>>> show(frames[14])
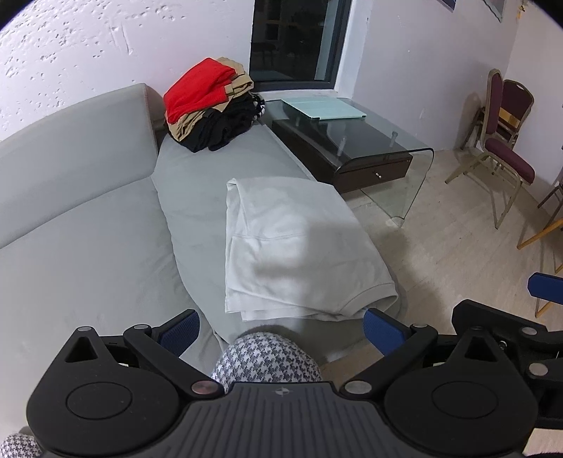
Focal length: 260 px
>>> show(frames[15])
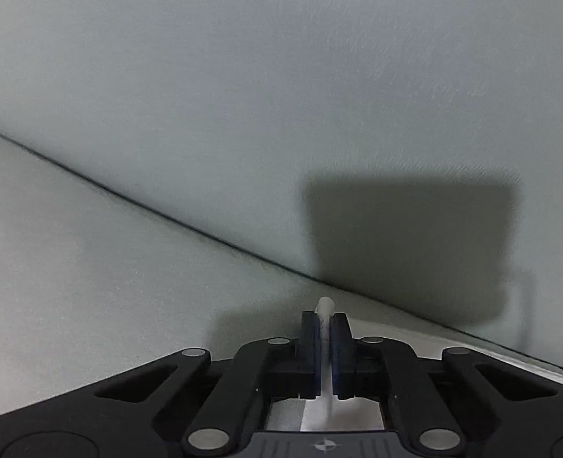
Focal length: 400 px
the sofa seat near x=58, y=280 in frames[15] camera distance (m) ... 0.157
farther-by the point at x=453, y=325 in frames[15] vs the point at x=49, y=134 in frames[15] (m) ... 0.028
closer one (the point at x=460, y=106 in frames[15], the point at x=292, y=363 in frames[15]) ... point at x=292, y=363 in frames[15]
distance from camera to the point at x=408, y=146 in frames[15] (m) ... 0.148
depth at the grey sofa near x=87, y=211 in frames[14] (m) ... 0.449
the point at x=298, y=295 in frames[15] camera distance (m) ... 0.188
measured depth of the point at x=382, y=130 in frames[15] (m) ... 0.146
